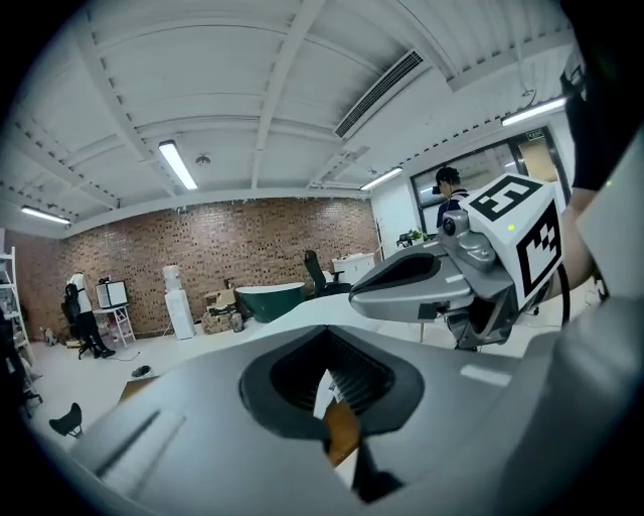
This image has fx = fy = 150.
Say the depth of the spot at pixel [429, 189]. About 3.53 m.
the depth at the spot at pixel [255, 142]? About 1.95 m.
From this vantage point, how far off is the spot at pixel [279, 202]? About 3.85 m.
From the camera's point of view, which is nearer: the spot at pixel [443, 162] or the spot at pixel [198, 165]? The spot at pixel [198, 165].
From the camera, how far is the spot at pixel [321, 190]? About 4.09 m.
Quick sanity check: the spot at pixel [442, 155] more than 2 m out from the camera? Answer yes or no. Yes.
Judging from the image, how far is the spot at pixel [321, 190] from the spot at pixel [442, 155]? About 3.38 m.
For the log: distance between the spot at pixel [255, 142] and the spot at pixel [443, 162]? About 4.31 m.
